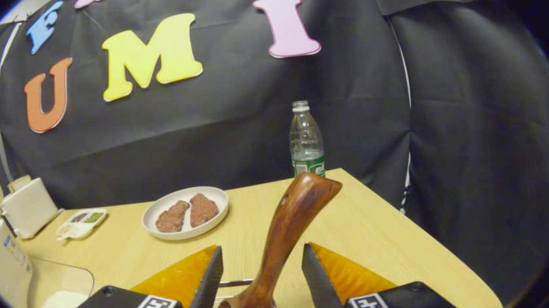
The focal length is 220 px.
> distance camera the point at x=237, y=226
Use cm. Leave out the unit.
36.1
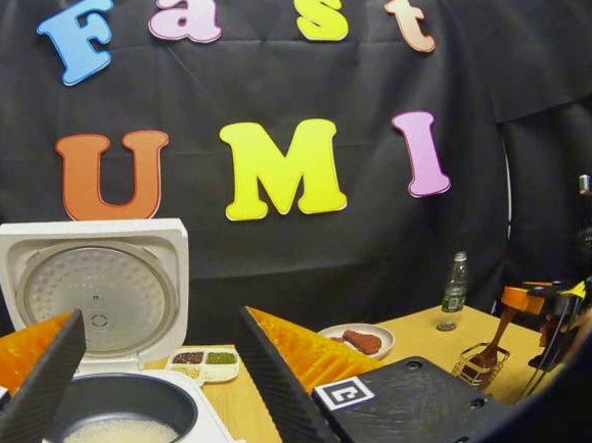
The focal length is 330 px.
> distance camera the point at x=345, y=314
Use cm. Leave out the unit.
95.9
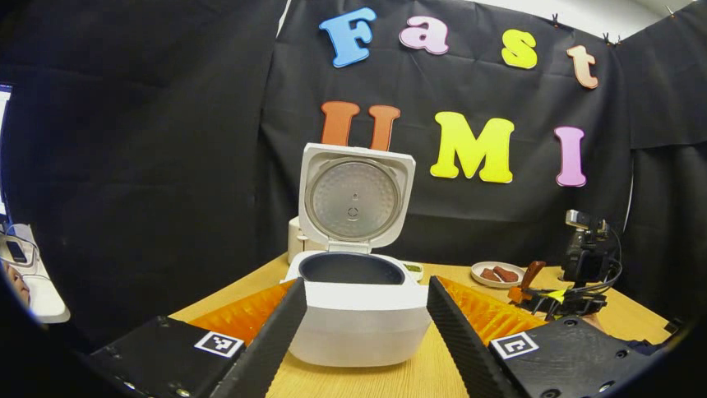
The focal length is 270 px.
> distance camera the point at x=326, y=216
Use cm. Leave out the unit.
53.9
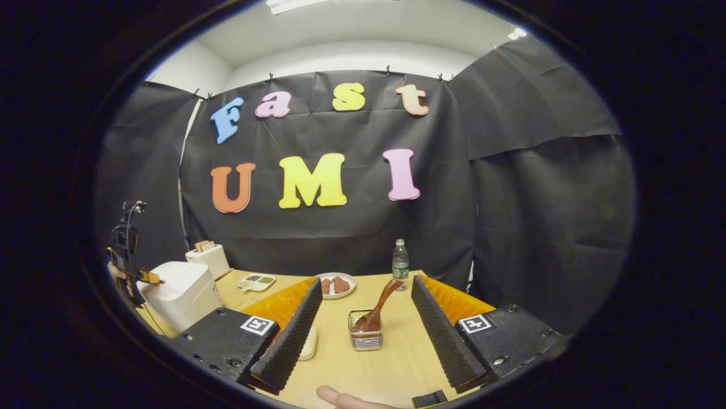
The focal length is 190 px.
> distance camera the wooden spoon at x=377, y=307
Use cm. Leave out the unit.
34.6
